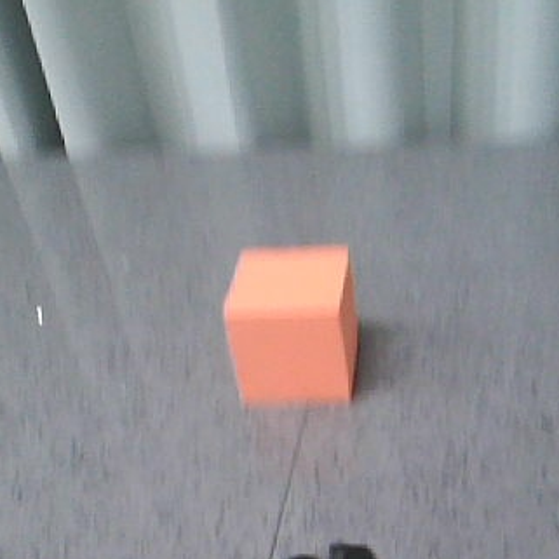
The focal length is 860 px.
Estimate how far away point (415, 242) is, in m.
0.582
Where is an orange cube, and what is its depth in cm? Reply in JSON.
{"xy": [291, 321], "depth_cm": 42.7}
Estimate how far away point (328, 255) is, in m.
0.462
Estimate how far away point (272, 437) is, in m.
0.441
